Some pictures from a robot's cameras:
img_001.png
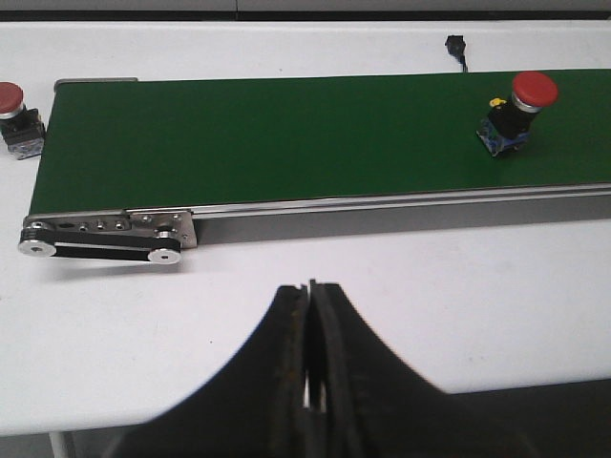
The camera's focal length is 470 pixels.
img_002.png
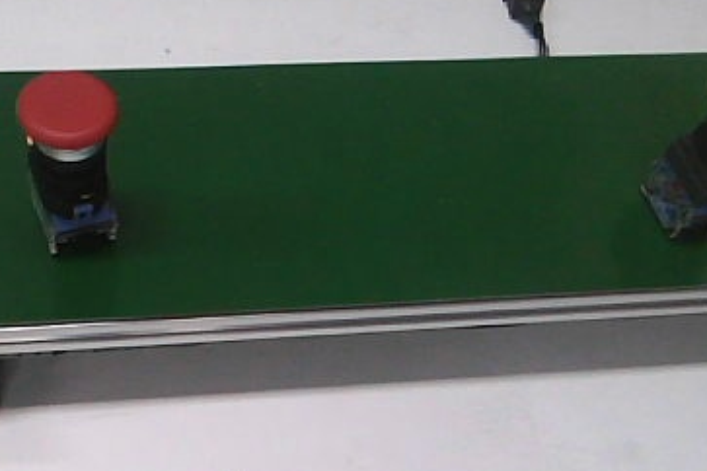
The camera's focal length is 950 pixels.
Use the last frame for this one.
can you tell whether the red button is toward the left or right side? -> left
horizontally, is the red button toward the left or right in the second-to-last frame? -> right
